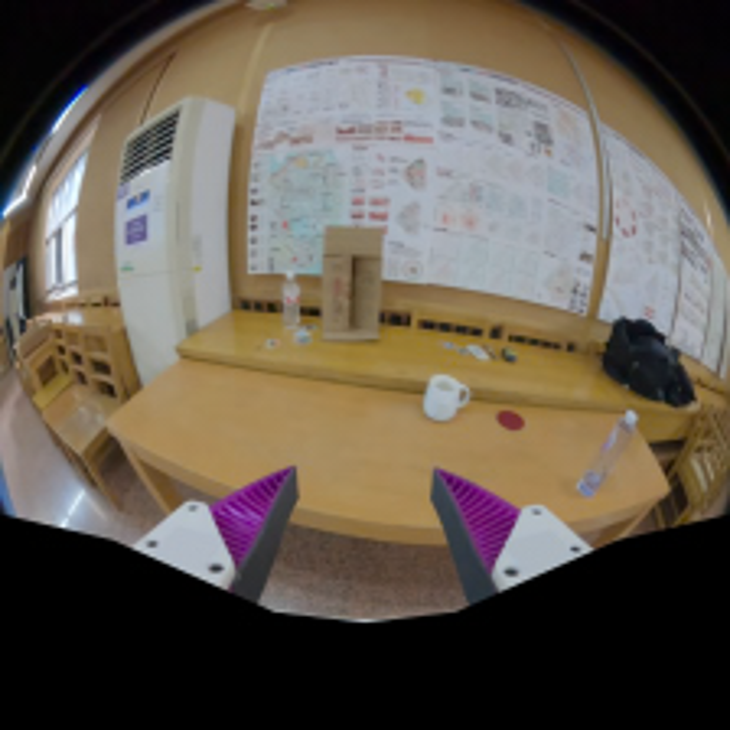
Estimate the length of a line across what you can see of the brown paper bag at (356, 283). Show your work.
Actual size ≈ 20.8 cm
Opposite edges: (324, 283), (379, 283)
Size in the image = 379 − 324 = 55 px
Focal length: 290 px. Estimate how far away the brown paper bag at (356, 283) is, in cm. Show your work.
Depth = focal length × actual size ÷ size in the image = 290 × 20.8 ÷ 55 = 109.7 cm
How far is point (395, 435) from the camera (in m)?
0.679
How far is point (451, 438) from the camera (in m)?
0.674
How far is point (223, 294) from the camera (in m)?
1.222
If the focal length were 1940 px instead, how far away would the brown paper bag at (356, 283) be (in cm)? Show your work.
Depth = focal length × actual size ÷ size in the image = 1940 × 20.8 ÷ 55 = 733.7 cm
